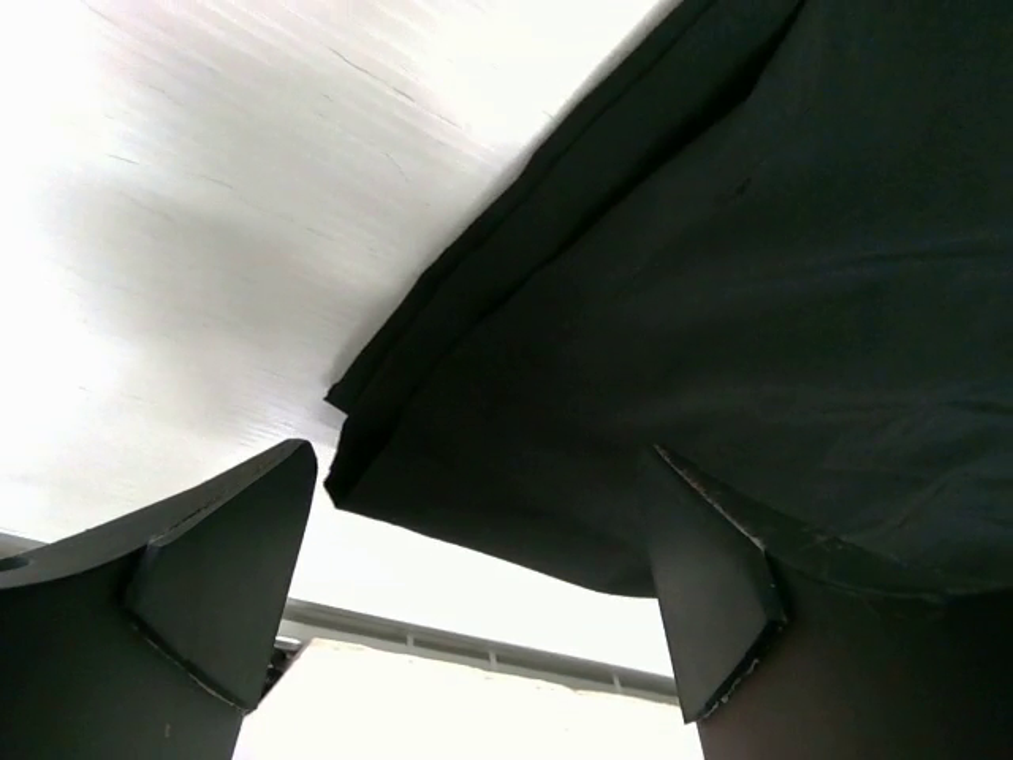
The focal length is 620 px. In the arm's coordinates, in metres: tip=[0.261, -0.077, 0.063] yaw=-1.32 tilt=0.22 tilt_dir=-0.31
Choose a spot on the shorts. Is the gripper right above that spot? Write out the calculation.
Shorts: at (744, 269)
Where the gripper would land: (458, 334)
Error right in the image ≈ 0.084 m
Error up in the image ≈ 0.018 m
Image right, in the arm's axes = (cos(yaw), sin(yaw)) = (cos(-1.32), sin(-1.32)) = (0.248, -0.969)
Image up, in the arm's axes = (-sin(yaw), cos(yaw)) = (0.969, 0.248)
Move = error right · image right + error up · image up = 0.084 · (0.248, -0.969) + 0.018 · (0.969, 0.248) = (0.038, -0.077) m
New position = tip + move = (0.261, -0.077) + (0.038, -0.077) = (0.299, -0.154) m
Length of the move = √(0.038² + (-0.077)²) = 0.086 m
Lined up (within 0.02 m)? 0.086 ≥ 0.02, so no
